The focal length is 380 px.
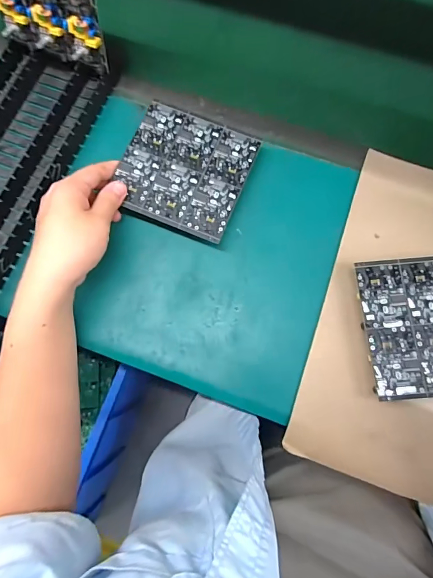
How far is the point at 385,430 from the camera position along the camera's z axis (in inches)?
15.38

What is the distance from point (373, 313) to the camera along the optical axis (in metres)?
0.384

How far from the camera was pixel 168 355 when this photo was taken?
1.357ft

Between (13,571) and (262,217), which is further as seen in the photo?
(262,217)

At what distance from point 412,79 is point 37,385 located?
1.978 ft

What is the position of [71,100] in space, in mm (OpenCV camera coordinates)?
(-181, -236, 458)

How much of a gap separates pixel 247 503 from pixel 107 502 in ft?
2.952

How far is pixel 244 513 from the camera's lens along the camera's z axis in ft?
0.929

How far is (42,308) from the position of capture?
1.139 feet

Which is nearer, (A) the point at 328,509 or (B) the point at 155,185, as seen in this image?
(A) the point at 328,509

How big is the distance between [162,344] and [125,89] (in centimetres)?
33.1

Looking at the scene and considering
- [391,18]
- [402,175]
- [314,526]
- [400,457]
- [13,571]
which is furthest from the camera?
[391,18]

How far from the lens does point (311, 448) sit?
39.7 centimetres

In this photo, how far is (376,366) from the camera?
1.233 feet

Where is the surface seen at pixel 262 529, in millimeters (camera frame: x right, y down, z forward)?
(33, 169, 283)

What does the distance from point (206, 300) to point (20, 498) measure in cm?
24.5

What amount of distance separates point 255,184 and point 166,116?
0.433 feet

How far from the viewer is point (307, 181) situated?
0.441 m

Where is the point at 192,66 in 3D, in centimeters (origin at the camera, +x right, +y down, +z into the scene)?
(-3.4, -31.7, 51.5)

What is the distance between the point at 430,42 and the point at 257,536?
1.983ft

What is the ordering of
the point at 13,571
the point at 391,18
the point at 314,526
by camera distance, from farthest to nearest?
1. the point at 391,18
2. the point at 314,526
3. the point at 13,571

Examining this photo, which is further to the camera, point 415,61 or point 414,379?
point 415,61

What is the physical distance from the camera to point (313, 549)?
32.0 cm
